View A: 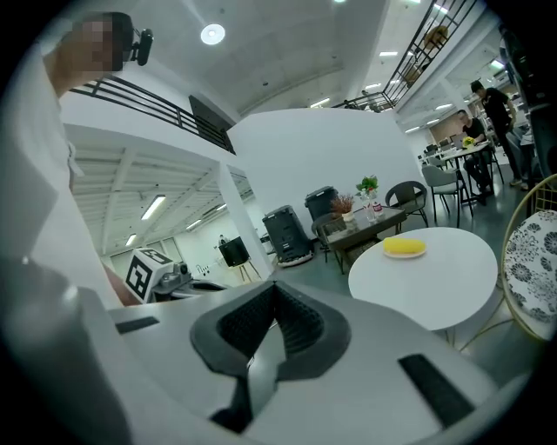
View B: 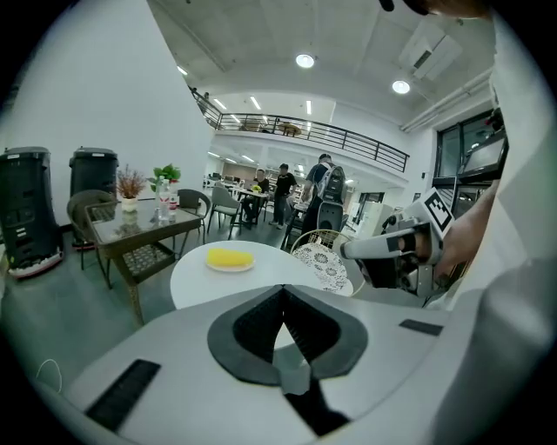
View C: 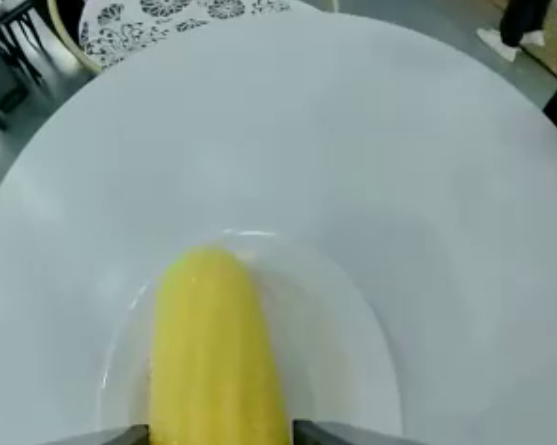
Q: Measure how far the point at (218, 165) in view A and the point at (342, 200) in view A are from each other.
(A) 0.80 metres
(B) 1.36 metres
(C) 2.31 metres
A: C
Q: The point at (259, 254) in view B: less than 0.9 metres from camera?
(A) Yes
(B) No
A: A
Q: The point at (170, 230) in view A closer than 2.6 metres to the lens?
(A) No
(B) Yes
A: A
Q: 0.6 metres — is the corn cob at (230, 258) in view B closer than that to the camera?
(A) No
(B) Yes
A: B
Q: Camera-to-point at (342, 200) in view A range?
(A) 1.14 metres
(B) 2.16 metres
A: A
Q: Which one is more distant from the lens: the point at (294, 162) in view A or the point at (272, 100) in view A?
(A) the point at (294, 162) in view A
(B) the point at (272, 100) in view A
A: B
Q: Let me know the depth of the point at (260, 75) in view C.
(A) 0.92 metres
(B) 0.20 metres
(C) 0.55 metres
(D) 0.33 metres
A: B
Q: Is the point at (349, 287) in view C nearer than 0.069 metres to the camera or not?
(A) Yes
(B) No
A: B
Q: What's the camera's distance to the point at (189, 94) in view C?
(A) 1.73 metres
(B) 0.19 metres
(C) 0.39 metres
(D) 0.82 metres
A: B
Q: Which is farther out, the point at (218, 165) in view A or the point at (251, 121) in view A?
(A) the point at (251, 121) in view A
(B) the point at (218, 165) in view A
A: A
